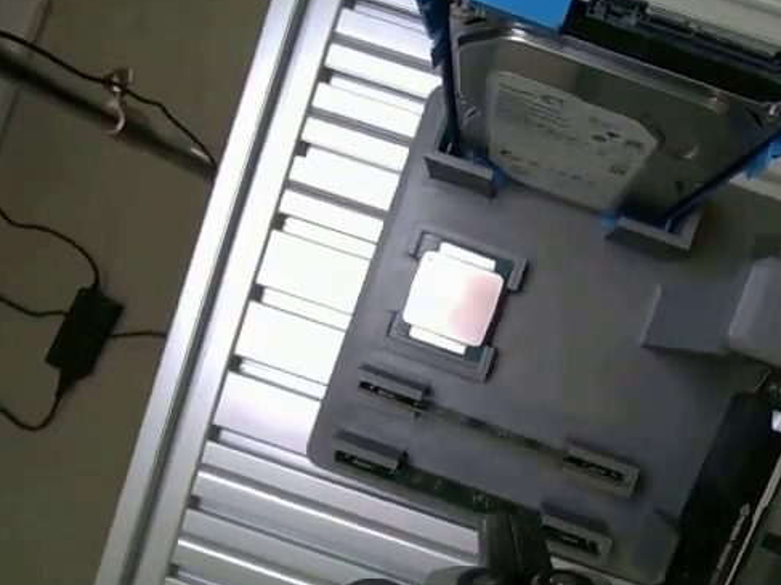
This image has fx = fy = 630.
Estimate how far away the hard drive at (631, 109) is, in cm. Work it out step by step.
Physical size ~ 10.0 cm
Edge pixels: (451, 50), (756, 151)
Apparent size = sqrt((756 - 451)**2 + (151 - 50)**2) = 321 px
Depth = focal length * physical size / apparent size = 630 * 10.0 / 321 = 19.6 cm
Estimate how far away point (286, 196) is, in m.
0.334
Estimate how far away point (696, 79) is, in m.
0.169
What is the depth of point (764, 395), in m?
0.270
